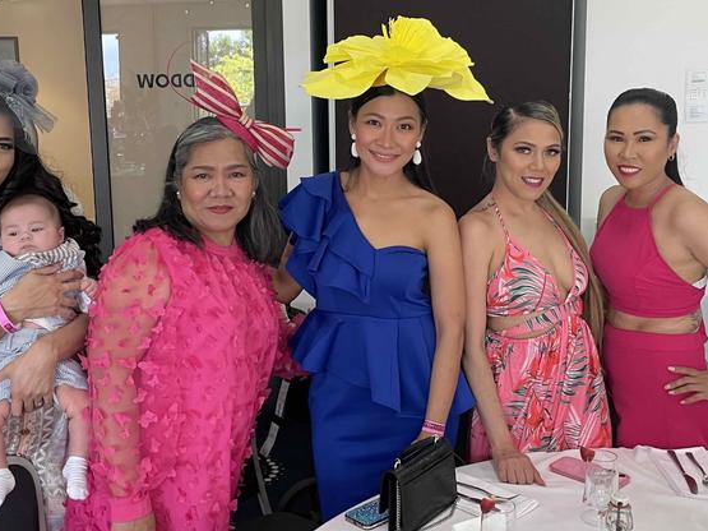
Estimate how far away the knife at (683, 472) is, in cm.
186.9
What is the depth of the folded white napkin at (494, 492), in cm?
184.6
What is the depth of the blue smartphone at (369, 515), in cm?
172.5
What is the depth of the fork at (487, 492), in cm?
185.7
